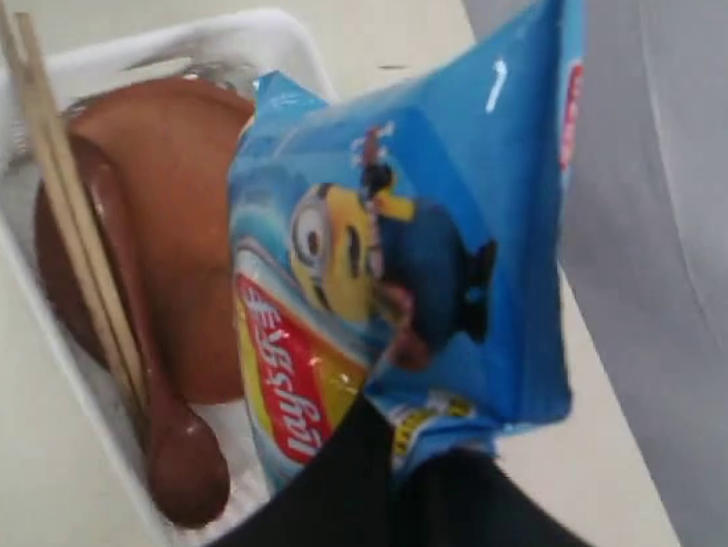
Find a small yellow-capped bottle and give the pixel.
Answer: I don't see the small yellow-capped bottle anywhere in the frame.
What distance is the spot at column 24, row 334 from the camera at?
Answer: The camera is 31.9 cm from the spot at column 24, row 334.
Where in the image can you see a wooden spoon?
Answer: column 160, row 421
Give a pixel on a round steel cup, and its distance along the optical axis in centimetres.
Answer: I can't find the round steel cup in this picture.
